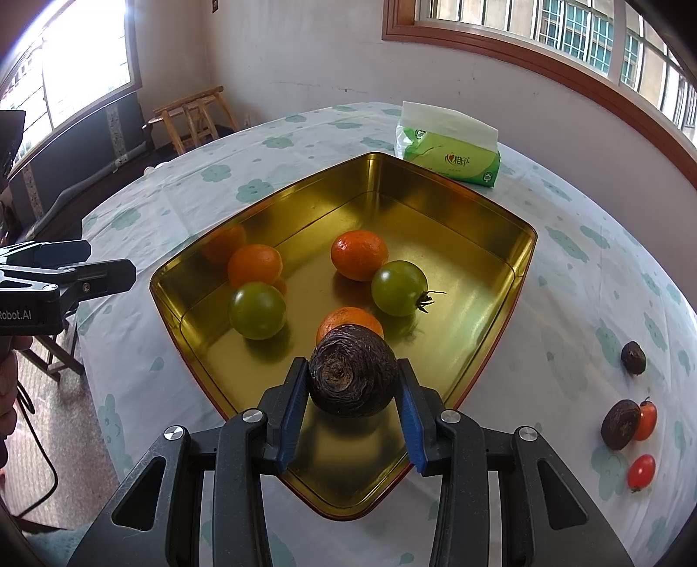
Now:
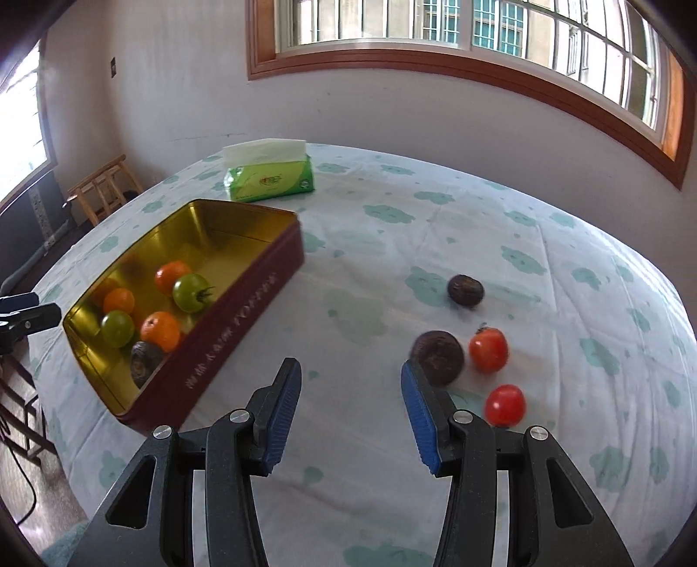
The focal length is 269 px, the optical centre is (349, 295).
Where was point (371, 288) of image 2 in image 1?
[574, 334]
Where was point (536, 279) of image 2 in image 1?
[661, 354]
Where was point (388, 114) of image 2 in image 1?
[533, 121]
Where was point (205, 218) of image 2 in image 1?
[383, 179]
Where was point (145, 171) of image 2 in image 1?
[239, 108]
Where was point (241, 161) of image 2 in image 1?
[426, 125]
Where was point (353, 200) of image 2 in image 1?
[534, 215]
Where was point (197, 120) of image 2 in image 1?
[312, 68]
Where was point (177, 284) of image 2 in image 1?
[385, 273]
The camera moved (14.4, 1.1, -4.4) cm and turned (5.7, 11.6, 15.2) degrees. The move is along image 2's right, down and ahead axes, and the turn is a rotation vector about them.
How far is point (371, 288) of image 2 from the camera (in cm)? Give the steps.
In image 1: (574, 334)
Lens distortion: too large to triangulate
Depth by eye ~ 25.1 cm
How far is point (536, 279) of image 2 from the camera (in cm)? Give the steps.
In image 1: (661, 354)
Lens distortion: too large to triangulate
Depth by eye ~ 26.3 cm
